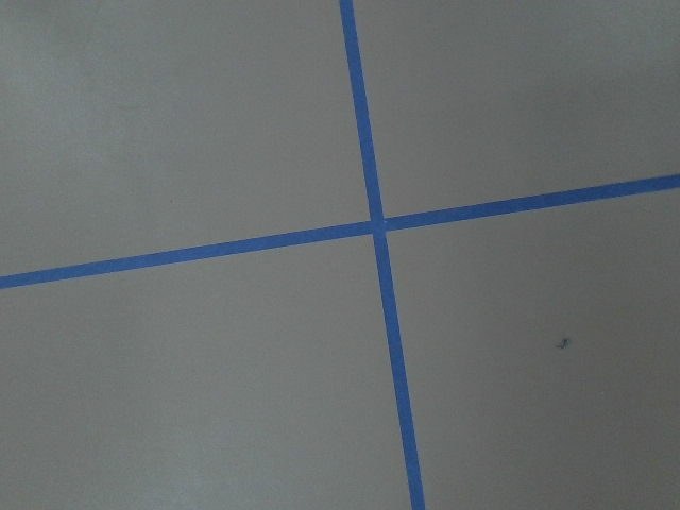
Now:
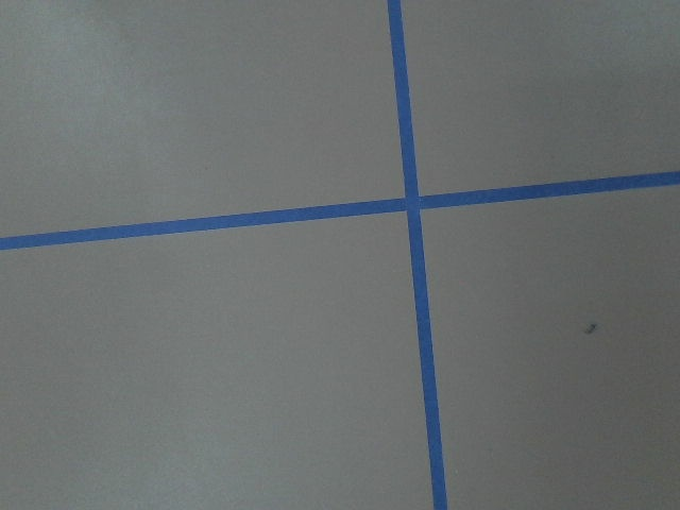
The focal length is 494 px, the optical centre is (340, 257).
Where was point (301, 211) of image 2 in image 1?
[268, 239]
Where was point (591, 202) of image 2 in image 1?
[556, 215]
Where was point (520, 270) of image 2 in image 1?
[488, 287]
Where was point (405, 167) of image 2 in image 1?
[368, 190]
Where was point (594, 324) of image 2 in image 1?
[566, 338]
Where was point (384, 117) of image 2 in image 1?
[345, 141]
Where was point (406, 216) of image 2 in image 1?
[372, 238]
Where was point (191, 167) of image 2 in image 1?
[159, 201]
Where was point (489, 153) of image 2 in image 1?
[451, 171]
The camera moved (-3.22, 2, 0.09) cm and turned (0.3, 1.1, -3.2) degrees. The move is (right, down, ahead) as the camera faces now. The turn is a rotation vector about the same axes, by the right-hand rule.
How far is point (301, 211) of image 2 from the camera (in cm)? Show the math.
Same point in image 1: (268, 239)
Lens distortion: small
Without the rotation = (268, 239) rotated by (-0.3, -1.1, 3.2) degrees = (259, 237)
Shift in x = 259 − 301 = -42 px
Pixels from centre = 259 − 340 = -81 px
Depth = (focal length × move right − pixels from centre × move ahead) / shift = (494 × (-3.22) − (-81) × 0.09) / (-42) = (-1590.68 − (-7.29)) / (-42) = -1583.39 / (-42) = 37.7 cm
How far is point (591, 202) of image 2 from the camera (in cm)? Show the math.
Same point in image 1: (556, 215)
Lens distortion: small
Without the rotation = (556, 215) rotated by (-0.3, -1.1, 3.2) degrees = (547, 230)
Shift in x = 547 − 591 = -44 px
Pixels from centre = 547 − 340 = 207 px
Depth = (focal length × move right − pixels from centre × move ahead) / shift = (494 × (-3.22) − 207 × 0.09) / (-44) = (-1590.68 − 18.63) / (-44) = -1609.31 / (-44) = 36.6 cm
